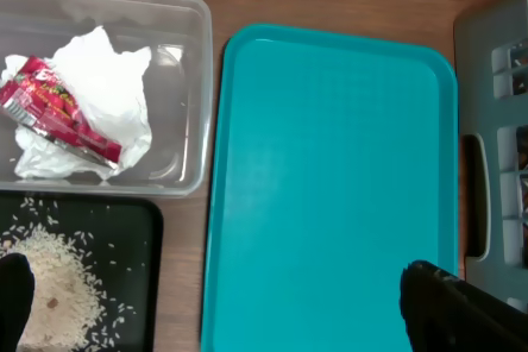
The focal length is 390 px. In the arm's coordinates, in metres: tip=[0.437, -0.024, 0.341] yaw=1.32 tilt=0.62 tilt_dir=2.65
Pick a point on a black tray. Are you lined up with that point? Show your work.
Black tray: at (124, 220)
Spot straight below the gripper: (163, 212)
Gap right in the image ≈ -0.043 m
Gap up in the image ≈ -0.009 m
Image right, in the arm's axes = (cos(yaw), sin(yaw)) = (cos(1.32), sin(1.32)) = (0.248, 0.969)
Image up, in the arm's axes = (-sin(yaw), cos(yaw)) = (-0.969, 0.248)
Move = gap right * image right + gap up * image up = -0.043 * (0.248, 0.969) + (-0.009) * (-0.969, 0.248) = (-0.002, -0.044) m
New position = tip + move = (0.437, -0.024) + (-0.002, -0.044) = (0.435, -0.068) m
Length of the move = sqrt((-0.002)^2 + (-0.044)^2) = 0.044 m
Lined up (within 0.02 m)? 0.044 >= 0.02, so no
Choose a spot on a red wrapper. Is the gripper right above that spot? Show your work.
Red wrapper: at (36, 101)
Spot straight below the gripper: (163, 212)
Gap right in the image ≈ -0.131 m
Gap up in the image ≈ 0.109 m
Image right, in the arm's axes = (cos(yaw), sin(yaw)) = (cos(1.32), sin(1.32)) = (0.248, 0.969)
Image up, in the arm's axes = (-sin(yaw), cos(yaw)) = (-0.969, 0.248)
Move = gap right * image right + gap up * image up = -0.131 * (0.248, 0.969) + 0.109 * (-0.969, 0.248) = (-0.138, -0.100) m
New position = tip + move = (0.437, -0.024) + (-0.138, -0.100) = (0.299, -0.124) m
Length of the move = sqrt((-0.138)^2 + (-0.100)^2) = 0.170 m
Lined up (within 0.02 m)? 0.170 >= 0.02, so no
